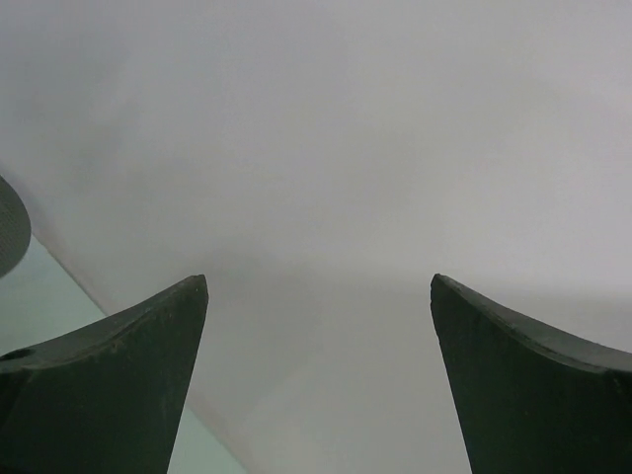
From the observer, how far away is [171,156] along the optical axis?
45.8 cm

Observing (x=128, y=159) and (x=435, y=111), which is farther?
(x=128, y=159)

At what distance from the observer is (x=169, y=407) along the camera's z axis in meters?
0.11

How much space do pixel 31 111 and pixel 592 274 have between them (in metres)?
0.69

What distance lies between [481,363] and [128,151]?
1.563 ft

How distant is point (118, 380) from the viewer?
0.09 metres

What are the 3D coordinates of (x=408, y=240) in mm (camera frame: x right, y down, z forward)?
(100, 1, 441)

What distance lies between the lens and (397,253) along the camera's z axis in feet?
1.47

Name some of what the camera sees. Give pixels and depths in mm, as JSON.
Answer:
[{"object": "back wall", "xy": [319, 281], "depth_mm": 475}]

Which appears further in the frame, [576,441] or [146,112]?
[146,112]

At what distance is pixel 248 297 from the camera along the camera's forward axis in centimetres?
49.8

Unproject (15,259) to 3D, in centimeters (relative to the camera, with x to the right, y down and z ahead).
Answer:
(-32.3, 2.1, 40.5)

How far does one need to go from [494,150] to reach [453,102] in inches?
2.56

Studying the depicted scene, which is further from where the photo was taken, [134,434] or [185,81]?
[185,81]

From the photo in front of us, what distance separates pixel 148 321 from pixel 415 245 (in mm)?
375

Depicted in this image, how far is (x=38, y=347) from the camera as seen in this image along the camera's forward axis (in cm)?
8.0

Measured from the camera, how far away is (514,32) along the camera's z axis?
1.176 feet

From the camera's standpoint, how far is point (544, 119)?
37.7 centimetres
